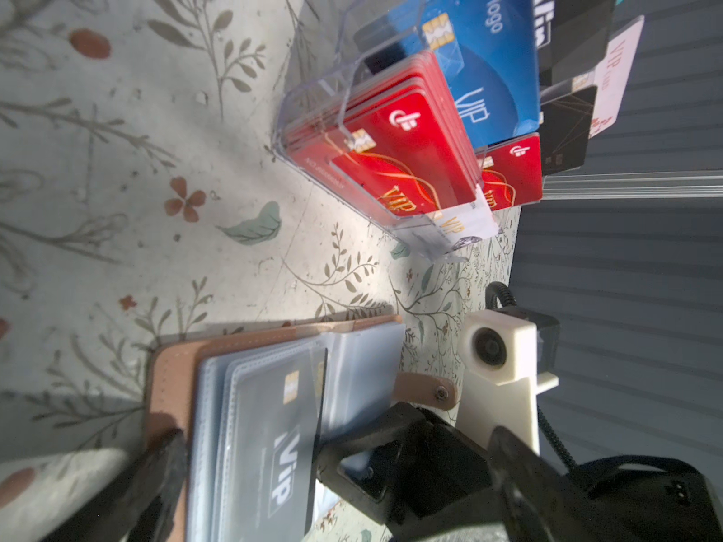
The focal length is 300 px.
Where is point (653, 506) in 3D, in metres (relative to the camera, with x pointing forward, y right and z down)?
(0.176, 0.154, 0.117)

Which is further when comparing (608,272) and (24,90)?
(608,272)

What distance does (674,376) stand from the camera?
60.0 centimetres

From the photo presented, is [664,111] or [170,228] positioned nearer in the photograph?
[170,228]

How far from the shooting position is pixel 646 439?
0.594 metres

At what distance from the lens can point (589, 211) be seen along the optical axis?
0.733 m

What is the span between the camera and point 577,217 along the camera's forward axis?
741mm

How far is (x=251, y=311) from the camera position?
0.114m

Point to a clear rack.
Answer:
[427, 237]

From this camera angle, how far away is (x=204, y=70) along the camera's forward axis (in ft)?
0.294

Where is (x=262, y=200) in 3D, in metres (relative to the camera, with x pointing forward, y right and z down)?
(0.113, -0.038, -0.025)

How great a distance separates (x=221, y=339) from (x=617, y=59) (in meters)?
0.239

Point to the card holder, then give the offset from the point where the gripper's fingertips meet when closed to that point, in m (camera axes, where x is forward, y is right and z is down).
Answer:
[171,375], offset (-0.004, -0.050, -0.021)

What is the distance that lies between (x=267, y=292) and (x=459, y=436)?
146mm

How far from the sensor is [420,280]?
0.262m

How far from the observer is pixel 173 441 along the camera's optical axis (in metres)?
0.084

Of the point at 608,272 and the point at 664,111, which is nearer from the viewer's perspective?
the point at 664,111

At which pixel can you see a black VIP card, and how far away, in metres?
(277,422), 0.122 metres

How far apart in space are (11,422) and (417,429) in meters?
0.185

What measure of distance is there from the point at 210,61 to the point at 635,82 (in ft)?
2.180
